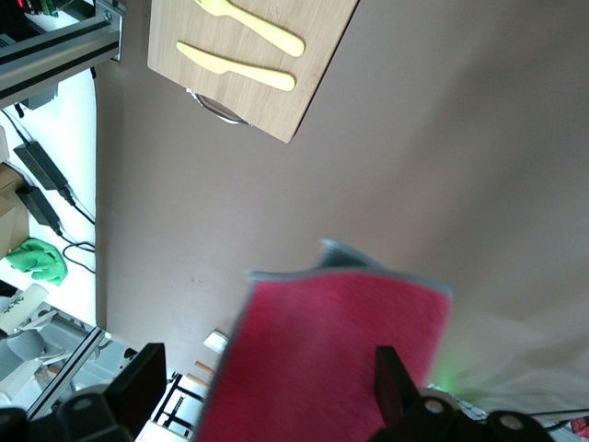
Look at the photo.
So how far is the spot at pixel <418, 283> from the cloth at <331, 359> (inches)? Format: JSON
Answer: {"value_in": 2.3}
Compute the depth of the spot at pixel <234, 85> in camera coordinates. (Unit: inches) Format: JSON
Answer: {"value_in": 19.7}
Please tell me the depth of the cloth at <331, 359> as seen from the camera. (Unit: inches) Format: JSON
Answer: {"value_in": 6.3}
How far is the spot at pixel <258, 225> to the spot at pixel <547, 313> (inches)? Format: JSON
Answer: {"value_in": 21.4}
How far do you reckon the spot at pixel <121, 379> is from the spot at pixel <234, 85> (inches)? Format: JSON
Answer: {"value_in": 17.9}
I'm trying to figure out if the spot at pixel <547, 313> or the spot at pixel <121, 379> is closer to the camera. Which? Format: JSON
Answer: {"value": "spot at pixel <121, 379>"}
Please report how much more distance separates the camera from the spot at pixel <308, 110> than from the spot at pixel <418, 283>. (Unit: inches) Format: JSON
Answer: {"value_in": 12.8}
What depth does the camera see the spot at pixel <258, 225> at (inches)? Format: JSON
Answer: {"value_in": 27.4}
